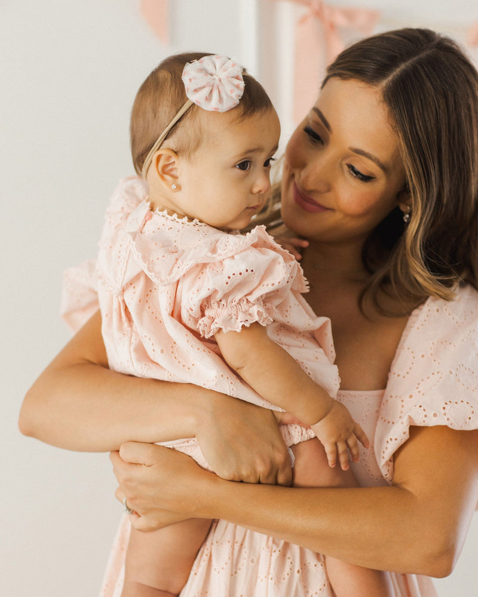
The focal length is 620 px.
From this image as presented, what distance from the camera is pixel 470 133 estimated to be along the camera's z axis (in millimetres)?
1544

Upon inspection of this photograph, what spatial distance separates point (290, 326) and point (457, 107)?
2.34ft

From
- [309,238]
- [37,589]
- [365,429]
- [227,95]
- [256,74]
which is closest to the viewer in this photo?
[227,95]

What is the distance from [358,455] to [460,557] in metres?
1.75

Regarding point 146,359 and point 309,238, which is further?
point 309,238

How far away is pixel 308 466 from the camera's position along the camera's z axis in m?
1.28

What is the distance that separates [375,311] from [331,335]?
28 centimetres

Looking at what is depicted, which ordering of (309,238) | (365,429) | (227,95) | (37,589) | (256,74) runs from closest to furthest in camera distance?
(227,95) → (365,429) → (309,238) → (37,589) → (256,74)

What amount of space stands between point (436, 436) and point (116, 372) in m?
0.70

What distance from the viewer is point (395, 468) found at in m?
1.35

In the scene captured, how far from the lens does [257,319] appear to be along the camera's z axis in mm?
1104

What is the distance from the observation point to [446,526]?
120 centimetres

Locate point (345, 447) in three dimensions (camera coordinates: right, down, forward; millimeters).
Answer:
(212, 297, 1239)

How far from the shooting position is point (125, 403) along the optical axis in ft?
4.22

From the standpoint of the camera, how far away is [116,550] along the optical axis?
160 cm

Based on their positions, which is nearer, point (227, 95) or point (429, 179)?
point (227, 95)

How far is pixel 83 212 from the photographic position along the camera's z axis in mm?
2445

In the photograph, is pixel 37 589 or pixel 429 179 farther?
pixel 37 589

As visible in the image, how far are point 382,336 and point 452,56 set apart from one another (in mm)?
724

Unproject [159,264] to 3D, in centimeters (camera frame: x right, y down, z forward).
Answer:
(-15, -6, 114)

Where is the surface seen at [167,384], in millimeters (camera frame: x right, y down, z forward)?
(-148, 178, 1294)

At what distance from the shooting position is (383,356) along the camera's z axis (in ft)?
4.97

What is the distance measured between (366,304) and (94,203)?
131cm
